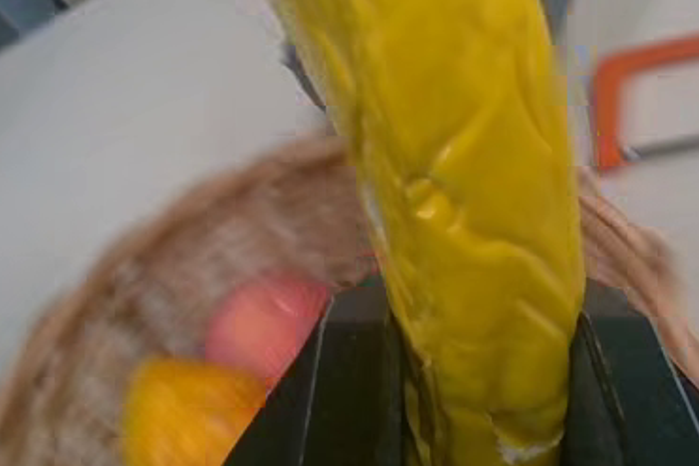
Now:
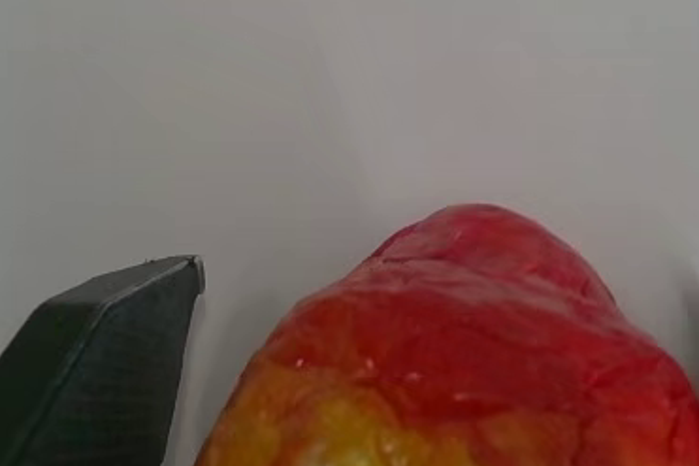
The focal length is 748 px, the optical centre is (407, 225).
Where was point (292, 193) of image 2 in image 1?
out of view
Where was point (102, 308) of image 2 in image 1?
on the gripper
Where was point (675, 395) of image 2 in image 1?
on the gripper
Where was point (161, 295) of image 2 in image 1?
on the gripper
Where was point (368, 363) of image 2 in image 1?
moved
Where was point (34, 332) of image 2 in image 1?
on the gripper
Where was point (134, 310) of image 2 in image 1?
on the gripper
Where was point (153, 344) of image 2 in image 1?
on the gripper
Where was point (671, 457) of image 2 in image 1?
on the gripper
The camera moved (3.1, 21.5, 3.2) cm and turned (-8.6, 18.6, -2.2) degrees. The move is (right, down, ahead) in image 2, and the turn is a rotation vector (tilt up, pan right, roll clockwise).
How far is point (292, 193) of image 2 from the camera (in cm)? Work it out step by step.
Match in image 1: out of view, so can't triangulate
Estimated depth ≈ 12.4 cm
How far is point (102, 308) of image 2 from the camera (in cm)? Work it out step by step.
Match in image 1: it moves with the camera, so can't triangulate
Estimated depth ≈ 7.1 cm
